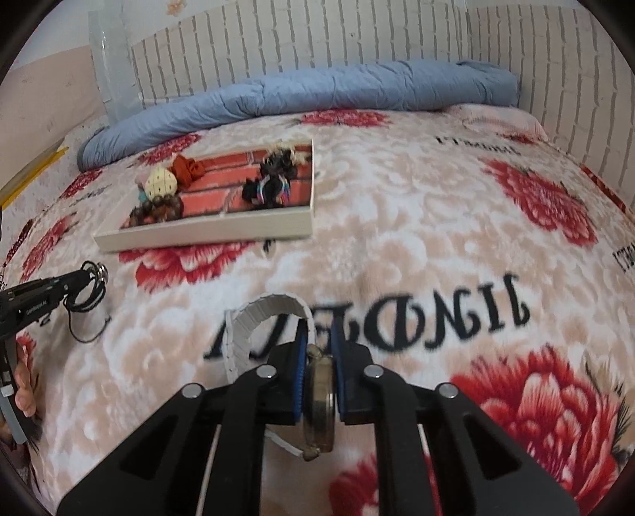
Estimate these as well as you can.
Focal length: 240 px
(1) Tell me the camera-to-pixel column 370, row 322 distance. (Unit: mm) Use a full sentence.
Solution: The range from the camera to pixel column 370, row 322 is 177 mm.
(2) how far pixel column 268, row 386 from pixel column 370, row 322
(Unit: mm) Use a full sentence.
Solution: The actual distance between pixel column 268, row 386 and pixel column 370, row 322 is close to 119 mm.
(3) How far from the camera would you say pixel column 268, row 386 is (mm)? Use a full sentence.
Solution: Looking through the camera, pixel column 268, row 386 is about 72 mm away.
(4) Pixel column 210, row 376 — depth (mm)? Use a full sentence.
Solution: The depth of pixel column 210, row 376 is 152 mm.
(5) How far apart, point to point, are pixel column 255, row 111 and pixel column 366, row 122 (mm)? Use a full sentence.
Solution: The actual distance between pixel column 255, row 111 and pixel column 366, row 122 is close to 401 mm.
